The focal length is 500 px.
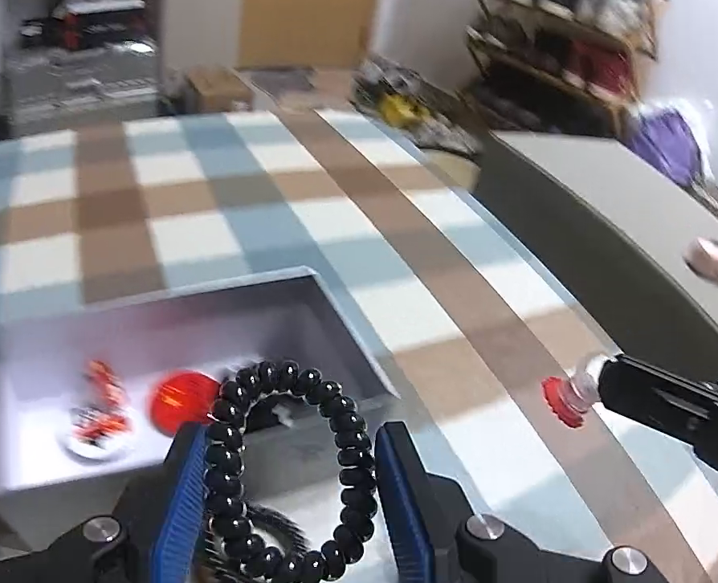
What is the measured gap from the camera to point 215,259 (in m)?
0.365

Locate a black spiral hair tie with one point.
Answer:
(288, 473)

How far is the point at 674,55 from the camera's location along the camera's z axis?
1187 mm

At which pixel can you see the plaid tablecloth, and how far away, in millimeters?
[132,224], 378 millimeters

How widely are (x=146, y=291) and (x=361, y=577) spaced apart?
234 mm

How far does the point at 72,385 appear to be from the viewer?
0.239 meters

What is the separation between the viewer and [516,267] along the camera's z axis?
44.4 cm

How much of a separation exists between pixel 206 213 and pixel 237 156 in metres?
0.117

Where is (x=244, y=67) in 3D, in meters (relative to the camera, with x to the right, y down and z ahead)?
(-0.516, -1.073, 2.146)

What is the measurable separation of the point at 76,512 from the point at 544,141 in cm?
65.2

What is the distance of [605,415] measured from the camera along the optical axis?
0.325 metres

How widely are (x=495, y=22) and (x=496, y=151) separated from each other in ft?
4.149

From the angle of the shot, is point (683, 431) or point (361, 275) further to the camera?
point (361, 275)

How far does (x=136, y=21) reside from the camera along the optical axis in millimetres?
1156

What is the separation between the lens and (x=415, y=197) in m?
0.504

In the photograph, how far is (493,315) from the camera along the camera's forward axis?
384mm

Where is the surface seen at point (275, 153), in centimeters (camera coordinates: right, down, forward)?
(-8.8, -15.1, 52.0)

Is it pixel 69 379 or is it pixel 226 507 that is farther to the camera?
pixel 69 379

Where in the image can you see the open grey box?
[35, 473]

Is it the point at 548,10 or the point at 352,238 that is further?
the point at 548,10
